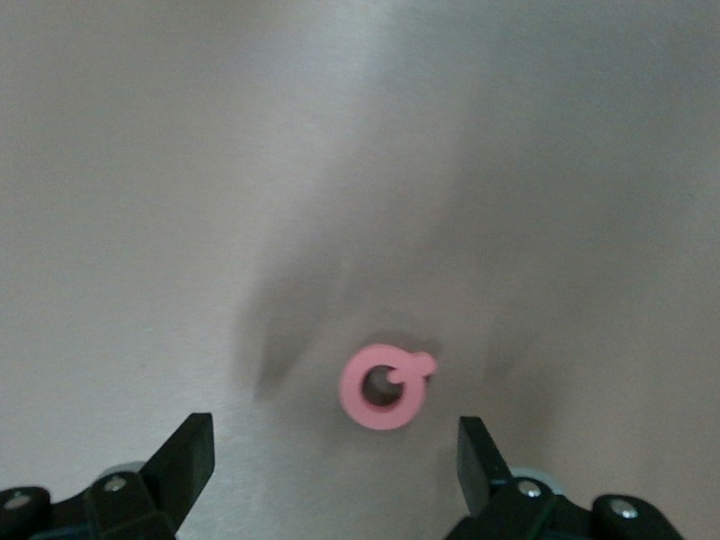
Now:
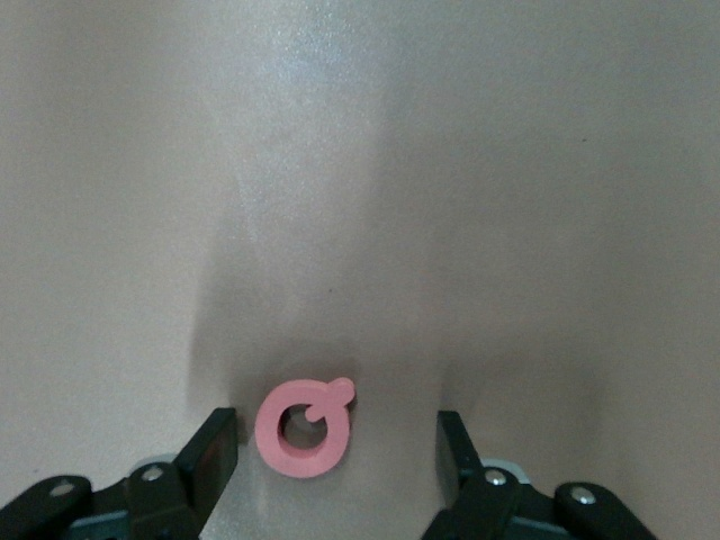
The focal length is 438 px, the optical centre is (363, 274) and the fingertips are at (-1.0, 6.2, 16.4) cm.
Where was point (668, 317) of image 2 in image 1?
out of view
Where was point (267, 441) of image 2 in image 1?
[350, 393]
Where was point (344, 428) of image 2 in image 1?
[421, 395]
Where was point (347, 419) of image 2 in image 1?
[424, 388]
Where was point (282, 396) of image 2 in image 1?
[369, 356]
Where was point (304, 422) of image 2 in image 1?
[385, 382]
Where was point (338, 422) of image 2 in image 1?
[415, 389]
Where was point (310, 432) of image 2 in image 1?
[386, 392]
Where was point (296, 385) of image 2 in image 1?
[382, 349]
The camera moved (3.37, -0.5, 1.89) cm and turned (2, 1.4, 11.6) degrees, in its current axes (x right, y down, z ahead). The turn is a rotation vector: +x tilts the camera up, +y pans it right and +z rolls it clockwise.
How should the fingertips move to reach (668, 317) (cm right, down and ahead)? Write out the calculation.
Same point in image 1: out of view, so can't triangulate
Estimated depth ≈ 15.7 cm
Right of the camera ≈ 11.1 cm
Down from the camera ≈ 1.6 cm
Offset = (right, down, depth) − fingertips = (11.1, 1.6, 15.7) − (-1.0, 6.2, 16.4) = (12.1, -4.6, -0.7) cm
Between the fingers? no
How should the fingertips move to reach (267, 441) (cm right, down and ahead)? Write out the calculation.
Same point in image 1: (350, 393)
Lens distortion: small
With the camera's turn undone = (350, 393) rotated by (-2, -1.4, -11.6) degrees = (365, 411)
Shift in x = 365 − 267 = 98 px
Pixels from centre = 365 − 363 = 2 px
Depth = (focal length × move right − pixels from centre × move ahead) ÷ shift = (438 × 3.37 − 2 × 1.89) ÷ 98 = (1476.06 − 3.78) ÷ 98 = 1472.28 ÷ 98 = 15.0 cm
Right of the camera = (x − centre x) × depth ÷ focal length = (267 − 363) × 15.0 ÷ 438 = -3.3 cm
Down from the camera = (y − centre y) × depth ÷ focal length = (441 − 274) × 15.0 ÷ 438 = 5.7 cm
Offset = (right, down, depth) − fingertips = (-3.3, 5.7, 15.0) − (-1.0, 6.2, 16.4) = (-2.3, -0.5, -1.4) cm
Between the fingers? maybe
